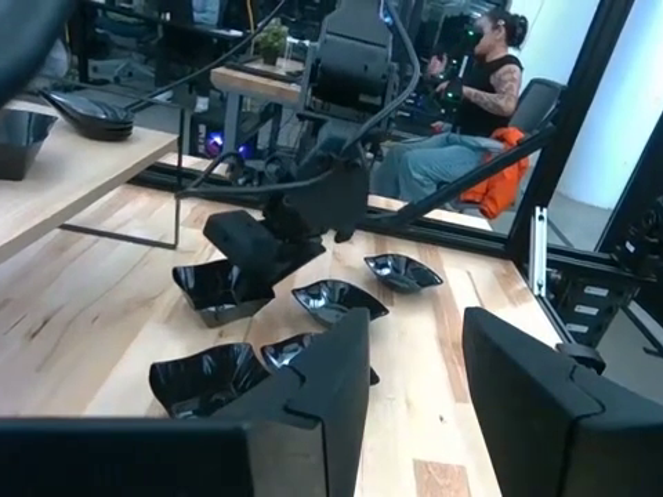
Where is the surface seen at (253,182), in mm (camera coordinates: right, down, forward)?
(-76, -65, 458)

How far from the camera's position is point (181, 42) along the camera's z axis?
11.897ft

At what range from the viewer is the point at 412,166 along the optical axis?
2263 millimetres

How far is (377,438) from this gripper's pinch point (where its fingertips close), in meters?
0.310

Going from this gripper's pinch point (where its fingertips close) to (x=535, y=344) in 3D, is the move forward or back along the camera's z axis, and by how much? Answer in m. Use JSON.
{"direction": "back", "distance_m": 0.027}

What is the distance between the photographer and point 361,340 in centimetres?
8.7

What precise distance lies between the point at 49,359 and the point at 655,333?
2.937 meters

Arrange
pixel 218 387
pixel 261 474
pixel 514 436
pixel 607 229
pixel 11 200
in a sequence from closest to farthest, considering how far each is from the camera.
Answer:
pixel 261 474, pixel 514 436, pixel 11 200, pixel 218 387, pixel 607 229

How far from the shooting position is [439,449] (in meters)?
0.380

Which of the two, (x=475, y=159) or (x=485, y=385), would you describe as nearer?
(x=485, y=385)

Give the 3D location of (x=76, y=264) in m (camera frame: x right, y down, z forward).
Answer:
(-0.287, 0.018, 0.538)

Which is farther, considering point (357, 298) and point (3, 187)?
point (357, 298)

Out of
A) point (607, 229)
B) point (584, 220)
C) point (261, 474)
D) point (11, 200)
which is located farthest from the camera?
point (584, 220)

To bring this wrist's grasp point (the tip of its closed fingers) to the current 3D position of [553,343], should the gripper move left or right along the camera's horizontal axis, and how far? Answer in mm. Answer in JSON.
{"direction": "right", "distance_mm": 270}

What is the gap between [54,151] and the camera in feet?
1.391

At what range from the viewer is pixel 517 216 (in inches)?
29.30

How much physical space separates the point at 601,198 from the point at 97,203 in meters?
3.772

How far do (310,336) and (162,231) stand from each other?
314 mm

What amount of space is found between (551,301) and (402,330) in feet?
1.370

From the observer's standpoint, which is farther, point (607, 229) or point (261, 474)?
point (607, 229)

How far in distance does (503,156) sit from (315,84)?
0.413 meters

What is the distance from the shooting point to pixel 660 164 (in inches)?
96.93

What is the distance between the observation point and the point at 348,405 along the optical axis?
75mm

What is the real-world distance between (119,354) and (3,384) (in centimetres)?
8.2

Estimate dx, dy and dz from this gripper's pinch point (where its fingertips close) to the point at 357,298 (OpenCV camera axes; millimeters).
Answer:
(9, 38, 413)

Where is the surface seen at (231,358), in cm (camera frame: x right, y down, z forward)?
(-8.5, 9.5, 39.6)

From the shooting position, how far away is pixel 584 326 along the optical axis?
80.9 cm
